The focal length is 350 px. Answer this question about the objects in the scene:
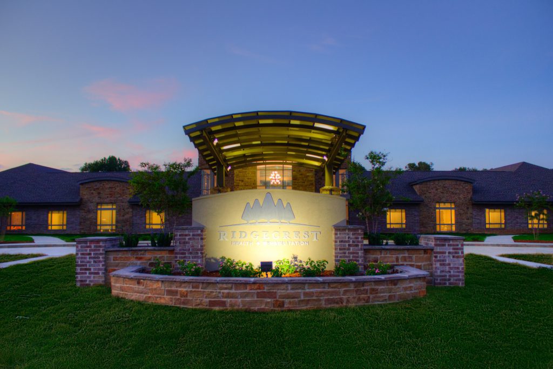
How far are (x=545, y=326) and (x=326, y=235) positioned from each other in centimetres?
401

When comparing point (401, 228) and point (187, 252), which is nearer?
point (187, 252)

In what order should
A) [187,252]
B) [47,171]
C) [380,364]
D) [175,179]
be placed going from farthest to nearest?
1. [47,171]
2. [175,179]
3. [187,252]
4. [380,364]

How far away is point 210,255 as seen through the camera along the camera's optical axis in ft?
25.5

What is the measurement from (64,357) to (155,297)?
1.64 m

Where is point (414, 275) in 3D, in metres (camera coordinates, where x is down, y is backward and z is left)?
(1.61, -6.11, -2.43)

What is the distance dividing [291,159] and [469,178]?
1618 centimetres

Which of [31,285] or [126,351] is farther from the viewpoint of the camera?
[31,285]

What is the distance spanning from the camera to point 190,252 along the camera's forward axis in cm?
762

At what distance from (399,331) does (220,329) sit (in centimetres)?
251

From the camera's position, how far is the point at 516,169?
96.7 ft

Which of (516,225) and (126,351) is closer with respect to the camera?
(126,351)

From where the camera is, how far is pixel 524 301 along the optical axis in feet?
20.7

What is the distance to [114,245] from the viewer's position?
8.08 meters

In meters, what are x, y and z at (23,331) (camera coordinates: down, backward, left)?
(2.20, -5.17, 3.77)

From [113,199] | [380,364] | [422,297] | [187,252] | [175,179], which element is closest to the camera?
[380,364]

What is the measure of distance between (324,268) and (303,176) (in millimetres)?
12715

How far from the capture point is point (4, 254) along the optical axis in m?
12.9

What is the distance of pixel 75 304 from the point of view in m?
6.21

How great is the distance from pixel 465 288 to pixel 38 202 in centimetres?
2543

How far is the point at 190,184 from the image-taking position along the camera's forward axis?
25.4 m

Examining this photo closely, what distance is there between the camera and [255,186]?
62.3 feet

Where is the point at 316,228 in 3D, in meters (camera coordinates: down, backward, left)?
(0.98, -7.79, -0.89)
